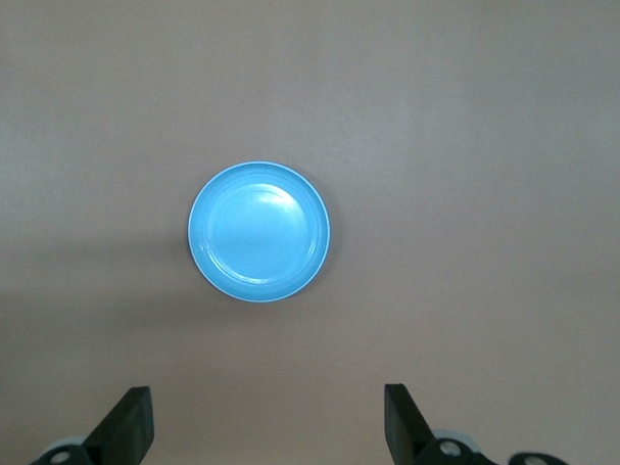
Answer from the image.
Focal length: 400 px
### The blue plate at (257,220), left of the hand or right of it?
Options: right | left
left

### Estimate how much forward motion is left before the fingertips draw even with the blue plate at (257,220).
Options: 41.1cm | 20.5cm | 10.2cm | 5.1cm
41.1cm

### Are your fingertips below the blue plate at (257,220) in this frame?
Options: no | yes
yes

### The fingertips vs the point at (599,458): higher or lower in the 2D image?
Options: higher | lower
higher

